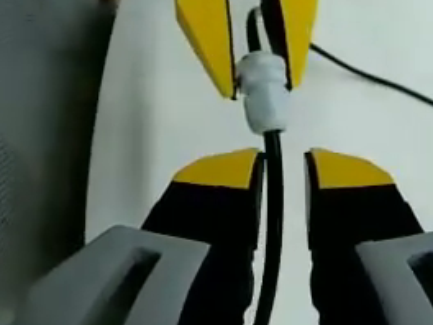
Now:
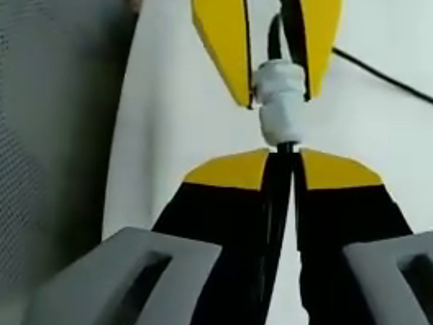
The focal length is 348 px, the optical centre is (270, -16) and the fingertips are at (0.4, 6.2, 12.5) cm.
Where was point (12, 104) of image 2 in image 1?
out of view
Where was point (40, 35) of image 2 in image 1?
[21, 36]
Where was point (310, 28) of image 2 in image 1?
[289, 21]
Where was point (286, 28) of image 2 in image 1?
[265, 21]
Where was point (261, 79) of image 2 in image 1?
[244, 70]
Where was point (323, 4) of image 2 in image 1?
out of view
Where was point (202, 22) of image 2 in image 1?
[186, 17]
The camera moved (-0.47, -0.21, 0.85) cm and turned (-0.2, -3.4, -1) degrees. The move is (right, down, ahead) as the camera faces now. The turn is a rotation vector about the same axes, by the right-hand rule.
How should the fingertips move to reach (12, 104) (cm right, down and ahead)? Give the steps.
In image 1: out of view, so can't triangulate
Depth ≈ 17.0 cm
Right of the camera ≈ -16.8 cm
Down from the camera ≈ 7.8 cm
From the fingertips = (right, down, depth) - fingertips = (-16.8, 7.8, 17.0) - (0.4, 6.2, 12.5) = (-17.2, 1.6, 4.5) cm
Between the fingers? no
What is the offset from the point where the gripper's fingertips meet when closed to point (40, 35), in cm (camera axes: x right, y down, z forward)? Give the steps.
In image 1: (21, 36)
Lens distortion: too large to triangulate
Depth ≈ 20.8 cm
Right of the camera ≈ -16.5 cm
Down from the camera ≈ 3.6 cm
From the fingertips = (right, down, depth) - fingertips = (-16.5, 3.6, 20.8) - (0.4, 6.2, 12.5) = (-16.9, -2.6, 8.3) cm
Between the fingers? no
